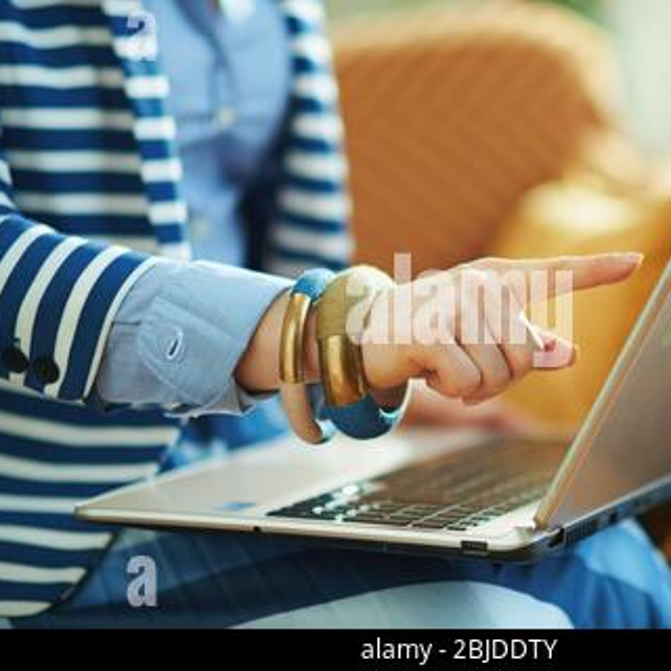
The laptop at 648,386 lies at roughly 1123mm from the camera.
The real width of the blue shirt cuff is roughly 109mm.
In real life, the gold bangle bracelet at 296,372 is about 78mm long.
